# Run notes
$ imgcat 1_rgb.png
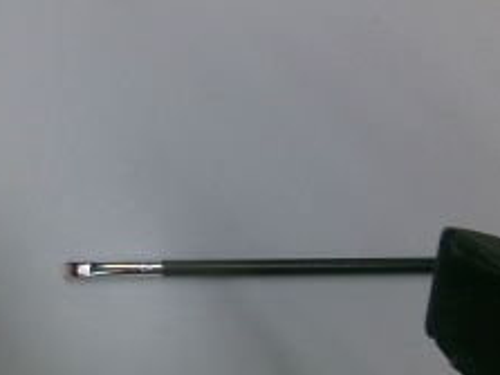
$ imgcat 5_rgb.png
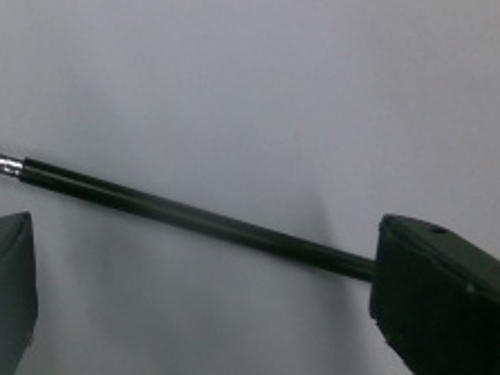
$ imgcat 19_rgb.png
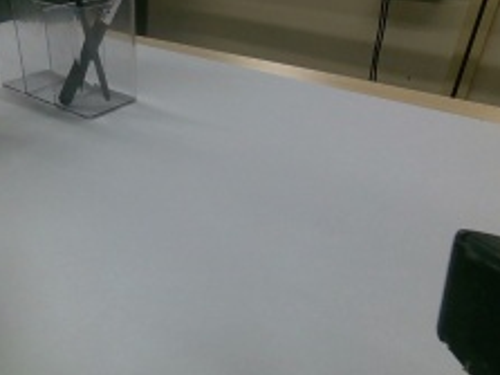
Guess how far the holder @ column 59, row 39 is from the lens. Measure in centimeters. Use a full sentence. In camera coordinates, the holder @ column 59, row 39 has a depth of 35.6 cm.
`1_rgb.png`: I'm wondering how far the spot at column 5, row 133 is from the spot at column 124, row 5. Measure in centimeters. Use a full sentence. A string stretched from the spot at column 124, row 5 to the spot at column 5, row 133 would measure 7.8 cm.
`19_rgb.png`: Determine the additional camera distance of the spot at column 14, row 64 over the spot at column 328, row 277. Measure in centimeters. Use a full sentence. Along the viewing axis, the spot at column 14, row 64 lies beyond the spot at column 328, row 277 by 15.7 cm.
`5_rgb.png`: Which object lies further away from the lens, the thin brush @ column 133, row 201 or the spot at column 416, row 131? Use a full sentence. In terms of distance to the camera, between the thin brush @ column 133, row 201 and the spot at column 416, row 131 the larger belongs to the spot at column 416, row 131.
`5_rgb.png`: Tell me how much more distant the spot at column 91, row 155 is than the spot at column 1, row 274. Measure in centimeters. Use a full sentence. The front-to-back separation from the spot at column 1, row 274 back to the spot at column 91, row 155 is 4.4 cm.
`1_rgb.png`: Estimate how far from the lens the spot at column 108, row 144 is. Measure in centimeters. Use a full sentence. The scene depth at the spot at column 108, row 144 is 18.9 cm.
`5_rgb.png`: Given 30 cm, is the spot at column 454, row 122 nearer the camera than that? Yes.
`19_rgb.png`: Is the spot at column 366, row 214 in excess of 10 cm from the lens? Yes.
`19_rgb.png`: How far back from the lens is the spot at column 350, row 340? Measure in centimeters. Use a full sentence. The z-distance from the camera to the spot at column 350, row 340 is 21.0 cm.
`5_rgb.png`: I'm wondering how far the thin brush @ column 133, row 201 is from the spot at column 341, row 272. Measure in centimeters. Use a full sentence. The distance of the spot at column 341, row 272 from the thin brush @ column 133, row 201 is about 5.5 cm.
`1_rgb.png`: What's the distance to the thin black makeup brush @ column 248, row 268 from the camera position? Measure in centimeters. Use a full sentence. From the lens, the thin black makeup brush @ column 248, row 268 is about 17.8 cm away.
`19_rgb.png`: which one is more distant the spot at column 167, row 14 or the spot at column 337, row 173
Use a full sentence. Comparing the spot at column 337, row 173 and the spot at column 167, row 14, the more distant object is the spot at column 167, row 14.
